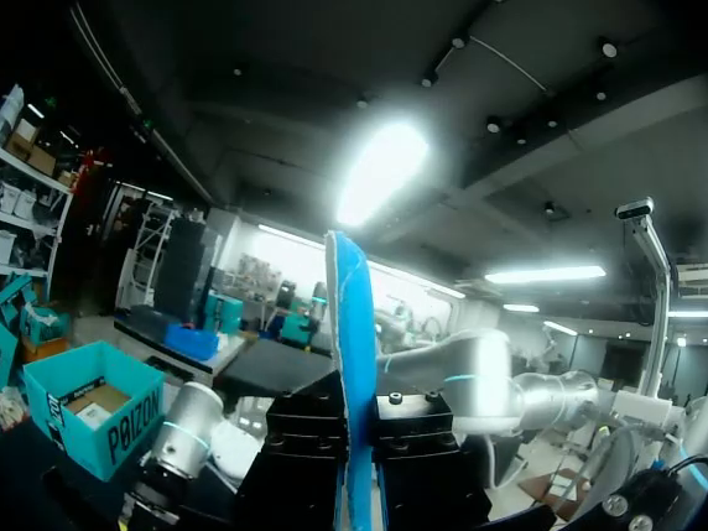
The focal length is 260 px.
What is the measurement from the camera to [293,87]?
2.309 metres

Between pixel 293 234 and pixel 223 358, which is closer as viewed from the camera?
pixel 223 358

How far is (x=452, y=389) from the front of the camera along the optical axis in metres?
0.371

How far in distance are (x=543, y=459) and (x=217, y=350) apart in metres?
3.786

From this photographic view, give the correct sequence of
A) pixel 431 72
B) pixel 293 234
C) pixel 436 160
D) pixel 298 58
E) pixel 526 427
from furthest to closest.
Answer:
1. pixel 293 234
2. pixel 436 160
3. pixel 298 58
4. pixel 431 72
5. pixel 526 427

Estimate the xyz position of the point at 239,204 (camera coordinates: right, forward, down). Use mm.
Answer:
(-2797, 5859, -1499)

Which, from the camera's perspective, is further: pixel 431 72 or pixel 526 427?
pixel 431 72

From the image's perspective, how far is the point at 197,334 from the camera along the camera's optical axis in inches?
51.79

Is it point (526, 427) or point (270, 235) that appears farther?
point (270, 235)

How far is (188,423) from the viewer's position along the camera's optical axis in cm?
32.8

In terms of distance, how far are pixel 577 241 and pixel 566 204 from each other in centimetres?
114.1

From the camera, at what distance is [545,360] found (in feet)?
14.178

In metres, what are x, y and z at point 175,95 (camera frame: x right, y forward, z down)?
(-2.376, 2.302, -2.276)

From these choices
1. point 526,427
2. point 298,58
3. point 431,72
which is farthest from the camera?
point 298,58

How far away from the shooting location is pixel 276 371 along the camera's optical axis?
1.498 m

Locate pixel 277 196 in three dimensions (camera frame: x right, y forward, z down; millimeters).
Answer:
(-1767, 5766, -1617)

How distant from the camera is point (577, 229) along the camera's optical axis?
289.7 cm

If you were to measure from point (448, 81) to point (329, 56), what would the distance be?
42.63 inches

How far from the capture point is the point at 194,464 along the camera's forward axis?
0.285m

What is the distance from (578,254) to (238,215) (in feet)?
25.037

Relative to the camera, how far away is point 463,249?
5214 mm

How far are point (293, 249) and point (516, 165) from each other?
17.474 feet

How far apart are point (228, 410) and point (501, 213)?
11.826 feet
